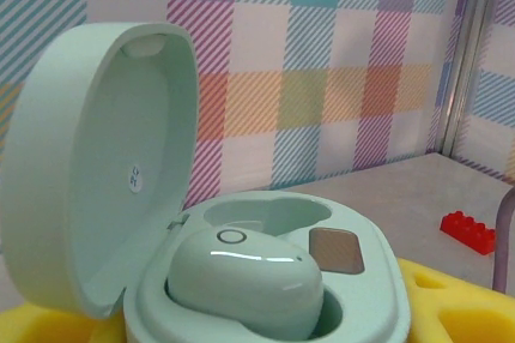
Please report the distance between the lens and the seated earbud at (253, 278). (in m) 0.058 metres
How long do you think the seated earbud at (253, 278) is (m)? 0.020 metres
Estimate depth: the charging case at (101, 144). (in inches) 2.8 inches
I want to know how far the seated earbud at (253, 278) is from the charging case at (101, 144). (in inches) 1.2 inches
